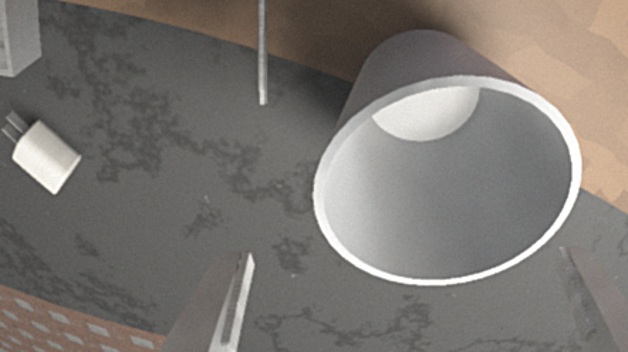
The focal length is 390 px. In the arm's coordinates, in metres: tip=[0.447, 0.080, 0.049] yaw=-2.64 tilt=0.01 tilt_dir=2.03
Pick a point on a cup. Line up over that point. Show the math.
Cup: at (444, 165)
Where the gripper would land: (387, 69)
Offset right in the picture: about 0.027 m
Offset up in the picture: about -0.040 m
Picture right, in the arm's axes = (cos(yaw), sin(yaw)) = (cos(-2.64), sin(-2.64)) = (-0.877, -0.481)
Picture up, in the arm's axes = (-sin(yaw), cos(yaw)) = (0.481, -0.877)
Move = offset right * picture right + offset up * picture up = 0.027 * (-0.877, -0.481) + (-0.040) * (0.481, -0.877) = (-0.043, 0.022) m
Goal = tip + move = (0.447, 0.080) + (-0.043, 0.022) = (0.404, 0.102) m
Distance to move = sqrt((-0.043)^2 + 0.022^2) = 0.048 m
Lined up already (within 0.02 m)? 0.048 >= 0.02, so no
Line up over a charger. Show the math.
Charger: at (41, 152)
Where the gripper would land: (387, 69)
Offset right in the picture: about -0.200 m
Offset up in the picture: about -0.019 m
Picture right, in the arm's axes = (cos(yaw), sin(yaw)) = (cos(-2.64), sin(-2.64)) = (-0.877, -0.481)
Picture up, in the arm's axes = (-sin(yaw), cos(yaw)) = (0.481, -0.877)
Move = offset right * picture right + offset up * picture up = -0.200 * (-0.877, -0.481) + (-0.019) * (0.481, -0.877) = (0.166, 0.113) m
Goal = tip + move = (0.447, 0.080) + (0.166, 0.113) = (0.613, 0.193) m
Distance to move = sqrt(0.166^2 + 0.113^2) = 0.201 m
Lined up already (within 0.02 m)? 0.201 >= 0.02, so no
